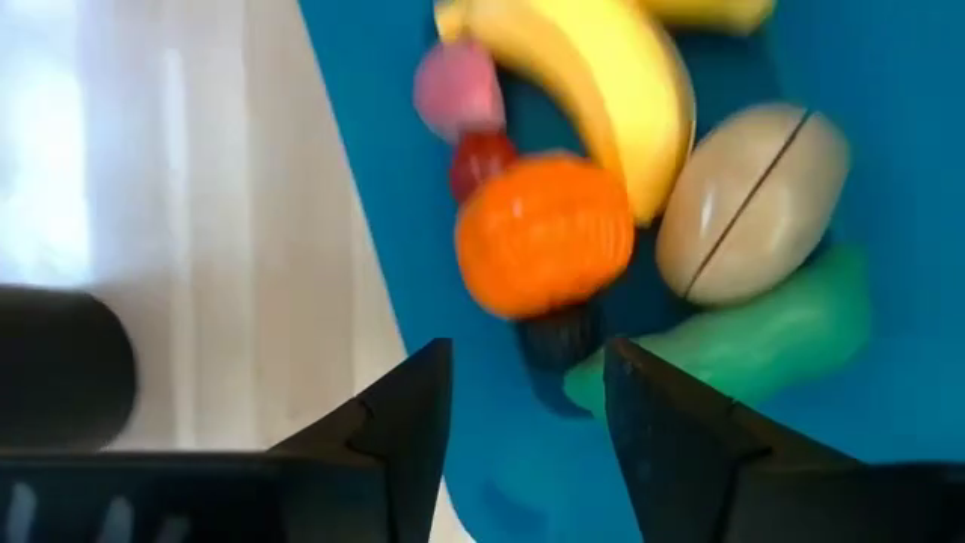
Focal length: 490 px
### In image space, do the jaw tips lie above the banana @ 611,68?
no

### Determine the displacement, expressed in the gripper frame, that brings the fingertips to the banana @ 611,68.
0.9in right, then 2.5in up, then 1.7in forward

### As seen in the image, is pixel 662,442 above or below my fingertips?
below

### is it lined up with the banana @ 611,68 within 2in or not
no

